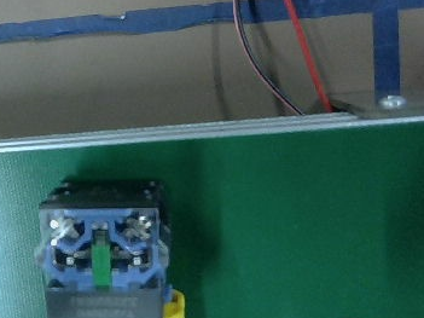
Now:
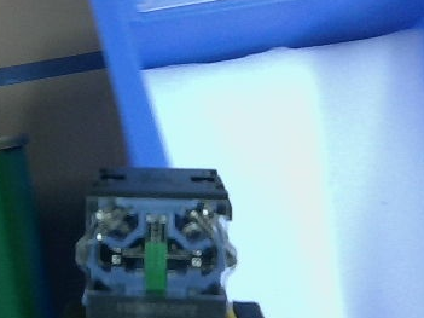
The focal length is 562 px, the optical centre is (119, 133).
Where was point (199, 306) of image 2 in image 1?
moved
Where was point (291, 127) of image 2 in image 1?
out of view
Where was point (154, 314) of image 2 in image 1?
moved
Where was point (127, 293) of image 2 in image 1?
moved
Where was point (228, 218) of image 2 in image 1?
moved
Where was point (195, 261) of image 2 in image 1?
moved
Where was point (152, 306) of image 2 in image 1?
moved
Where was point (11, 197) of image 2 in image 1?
out of view
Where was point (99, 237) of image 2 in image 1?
moved
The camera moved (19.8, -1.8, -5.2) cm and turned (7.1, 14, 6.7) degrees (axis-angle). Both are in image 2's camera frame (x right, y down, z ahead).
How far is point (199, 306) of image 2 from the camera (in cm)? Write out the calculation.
Match in image 1: it moved, so can't triangulate
Depth ~ 13.1 cm
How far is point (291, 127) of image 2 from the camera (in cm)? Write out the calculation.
Match in image 1: out of view, so can't triangulate
Depth ~ 30.3 cm
